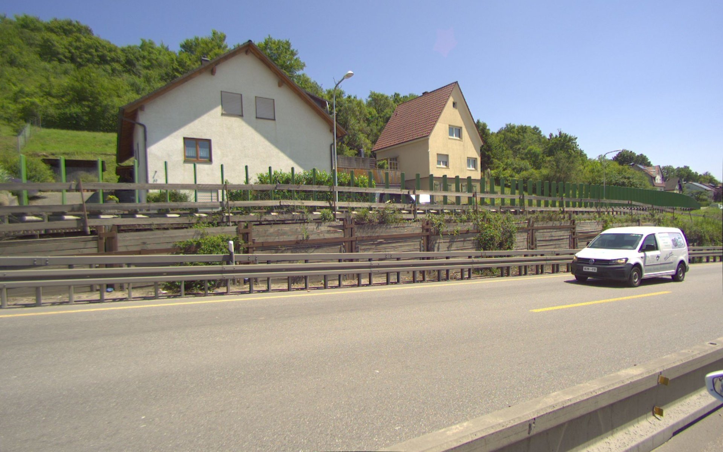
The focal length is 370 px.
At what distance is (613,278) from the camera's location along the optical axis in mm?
12118

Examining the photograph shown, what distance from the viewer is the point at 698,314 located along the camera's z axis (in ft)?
23.0

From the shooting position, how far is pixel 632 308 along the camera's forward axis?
7437 millimetres

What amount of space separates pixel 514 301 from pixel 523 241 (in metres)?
8.63

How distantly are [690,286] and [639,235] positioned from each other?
2339 millimetres

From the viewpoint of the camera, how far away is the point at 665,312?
7.10m

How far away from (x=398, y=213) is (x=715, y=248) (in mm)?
23624

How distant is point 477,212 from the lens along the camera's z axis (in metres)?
14.4

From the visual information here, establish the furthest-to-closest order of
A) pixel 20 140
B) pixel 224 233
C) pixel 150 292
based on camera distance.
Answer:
pixel 20 140, pixel 224 233, pixel 150 292

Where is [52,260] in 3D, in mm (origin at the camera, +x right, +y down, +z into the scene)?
(-6048, 595, 7184)

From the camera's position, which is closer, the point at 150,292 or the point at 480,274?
the point at 150,292

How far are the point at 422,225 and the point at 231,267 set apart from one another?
6.66 metres

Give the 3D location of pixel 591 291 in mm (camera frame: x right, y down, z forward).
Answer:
(5799, 1536, 9470)

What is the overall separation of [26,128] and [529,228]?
50406mm

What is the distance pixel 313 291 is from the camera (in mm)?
9010

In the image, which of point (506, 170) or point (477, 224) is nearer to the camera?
point (477, 224)

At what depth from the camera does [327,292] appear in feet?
29.0

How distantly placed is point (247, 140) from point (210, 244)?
14.6 m

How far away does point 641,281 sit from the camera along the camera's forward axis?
11.7 metres

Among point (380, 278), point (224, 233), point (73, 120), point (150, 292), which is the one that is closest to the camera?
point (150, 292)

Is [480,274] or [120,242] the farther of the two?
[480,274]

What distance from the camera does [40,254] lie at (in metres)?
7.09

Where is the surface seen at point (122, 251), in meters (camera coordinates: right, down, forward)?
(-5.48, 0.51, 8.42)
